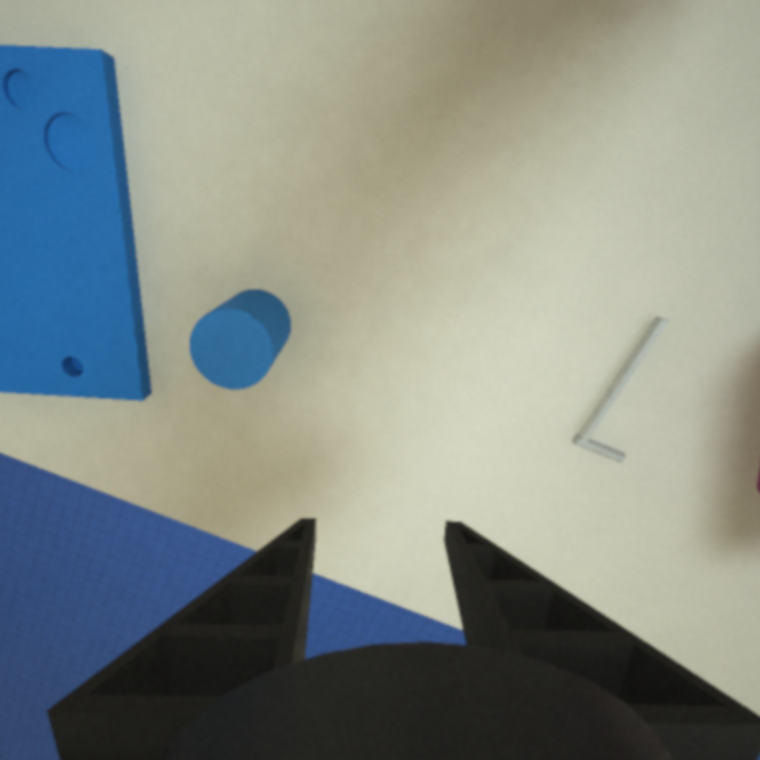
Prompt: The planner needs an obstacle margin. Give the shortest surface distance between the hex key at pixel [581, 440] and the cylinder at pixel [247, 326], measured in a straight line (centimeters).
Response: About 18.3 centimetres

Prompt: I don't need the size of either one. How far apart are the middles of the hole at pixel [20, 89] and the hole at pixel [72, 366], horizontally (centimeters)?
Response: About 13.7 centimetres

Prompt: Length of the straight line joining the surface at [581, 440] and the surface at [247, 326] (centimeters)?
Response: About 20.6 centimetres

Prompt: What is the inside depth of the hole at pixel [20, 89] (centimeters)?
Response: About 0.4 centimetres

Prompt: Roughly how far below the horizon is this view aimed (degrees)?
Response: About 70 deg

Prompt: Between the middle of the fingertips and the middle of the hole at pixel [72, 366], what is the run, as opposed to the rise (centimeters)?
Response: About 17.4 centimetres

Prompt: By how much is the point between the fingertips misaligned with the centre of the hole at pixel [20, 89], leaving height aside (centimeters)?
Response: About 22.0 centimetres

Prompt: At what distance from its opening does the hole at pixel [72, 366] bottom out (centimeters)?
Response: About 1.0 centimetres

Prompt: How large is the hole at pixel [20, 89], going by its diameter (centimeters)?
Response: About 1.6 centimetres

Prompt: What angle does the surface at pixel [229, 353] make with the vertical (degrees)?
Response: About 90 deg

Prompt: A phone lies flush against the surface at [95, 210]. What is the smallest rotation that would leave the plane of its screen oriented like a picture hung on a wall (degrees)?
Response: About 90 deg

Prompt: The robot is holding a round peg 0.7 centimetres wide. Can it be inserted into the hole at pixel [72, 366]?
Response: Yes

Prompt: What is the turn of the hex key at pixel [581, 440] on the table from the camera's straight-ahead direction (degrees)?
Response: About 27 deg

